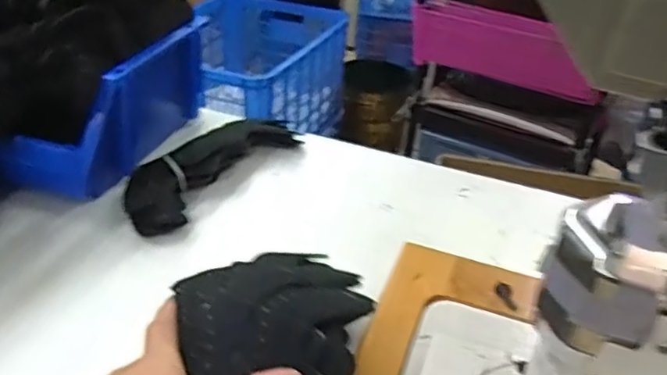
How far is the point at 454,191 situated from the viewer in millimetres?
660

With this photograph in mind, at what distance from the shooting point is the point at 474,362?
409mm

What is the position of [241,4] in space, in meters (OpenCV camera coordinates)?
(-0.306, -0.611, 2.057)

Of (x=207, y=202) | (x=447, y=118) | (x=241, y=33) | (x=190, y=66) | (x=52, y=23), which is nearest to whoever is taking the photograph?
(x=52, y=23)

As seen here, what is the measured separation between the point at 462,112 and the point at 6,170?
4.282ft

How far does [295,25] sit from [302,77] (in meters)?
0.54

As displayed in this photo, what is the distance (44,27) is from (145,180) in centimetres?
15.9

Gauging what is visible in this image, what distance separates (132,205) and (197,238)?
6.6cm

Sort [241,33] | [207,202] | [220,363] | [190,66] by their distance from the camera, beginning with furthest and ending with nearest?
[241,33], [190,66], [207,202], [220,363]

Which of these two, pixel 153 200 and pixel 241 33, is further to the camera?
pixel 241 33

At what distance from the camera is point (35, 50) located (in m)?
0.54

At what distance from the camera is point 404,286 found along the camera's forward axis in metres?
0.47

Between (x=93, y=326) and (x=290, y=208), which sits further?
(x=290, y=208)

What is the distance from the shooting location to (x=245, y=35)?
212.4 cm

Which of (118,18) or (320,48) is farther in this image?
(320,48)

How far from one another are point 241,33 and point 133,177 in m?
1.60

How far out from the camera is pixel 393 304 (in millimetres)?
458

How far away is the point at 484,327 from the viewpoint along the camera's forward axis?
43.8 centimetres

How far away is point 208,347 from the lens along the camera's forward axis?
0.33 metres

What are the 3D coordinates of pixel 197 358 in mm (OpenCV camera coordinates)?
(-72, 91, 327)

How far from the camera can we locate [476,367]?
0.41 meters

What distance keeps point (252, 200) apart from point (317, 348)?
0.29 metres

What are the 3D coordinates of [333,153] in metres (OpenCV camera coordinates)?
(0.000, -0.039, 0.714)
